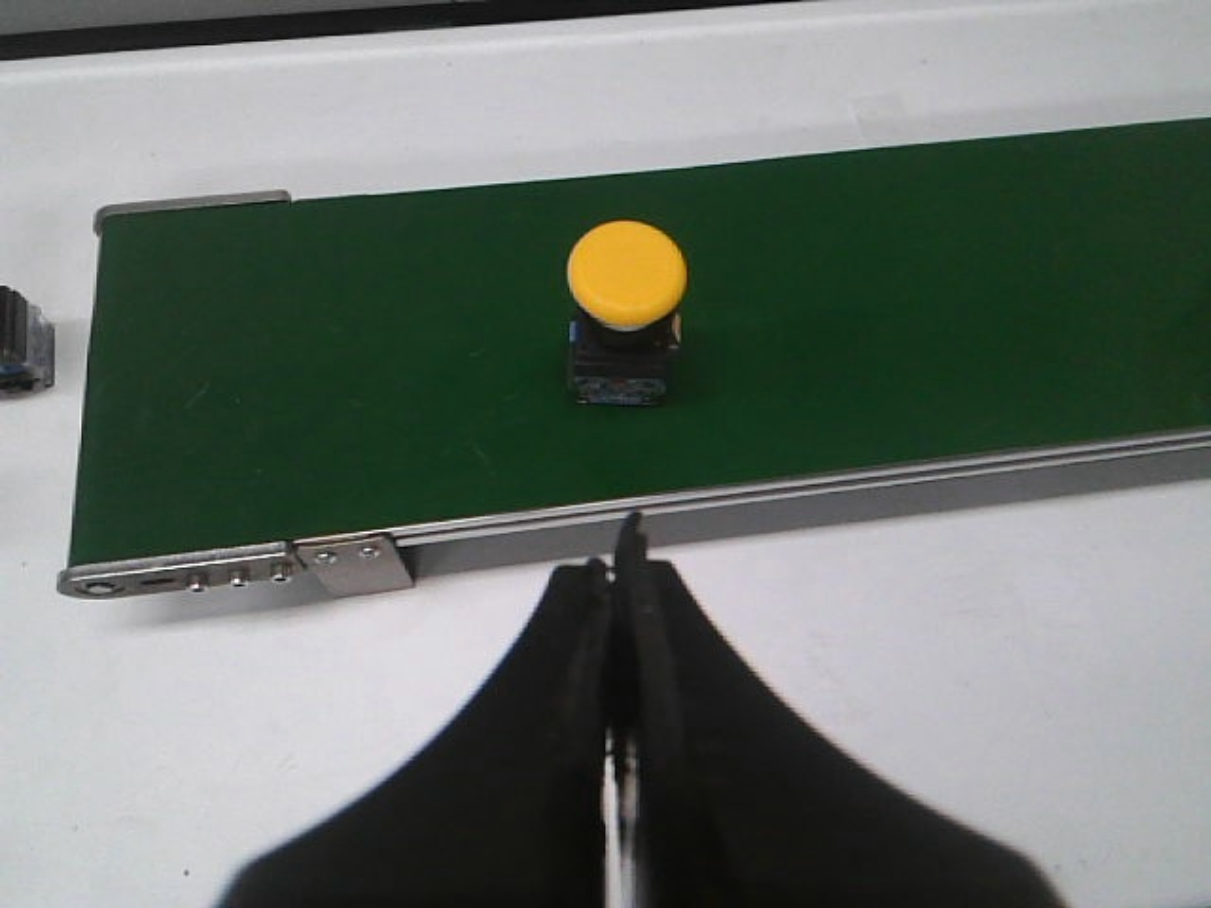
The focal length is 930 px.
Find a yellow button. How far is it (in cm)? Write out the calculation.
Pixel: (625, 265)
Endpoints: (568, 275), (685, 275)
Size in pixels = 685 - 568 = 117 px
Physical size ~ 3.7 cm
Depth = focal length * physical size / size in pixels = 930 * 3.7 / 117 = 29.4 cm
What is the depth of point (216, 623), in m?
0.39
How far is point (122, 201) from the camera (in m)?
0.47
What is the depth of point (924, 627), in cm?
39.7
